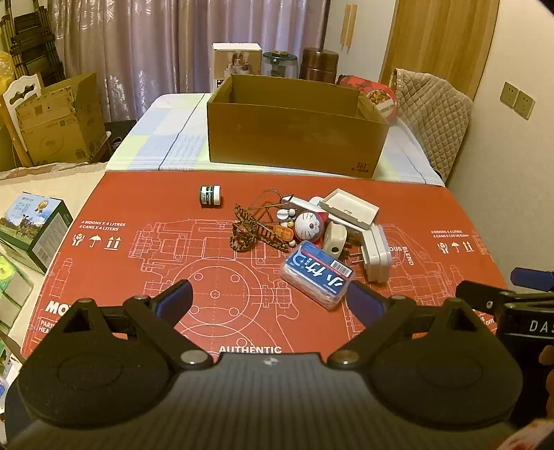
[request] How is the round cat-faced toy positioned relative to the camera? Give its x, y, z in mm, where the axes are x forward, y left, z up.
[reply] (346, -51, -7)
[request] With the camera at the origin and axes x forward, y left, z up, what are the coordinates of the small round jar in mm?
[reply] (398, 95, 38)
[request] Give me the signed offset of the white plug adapter from the camera along each of the axes x forward, y left, z up, in mm.
[reply] (298, -130, -45)
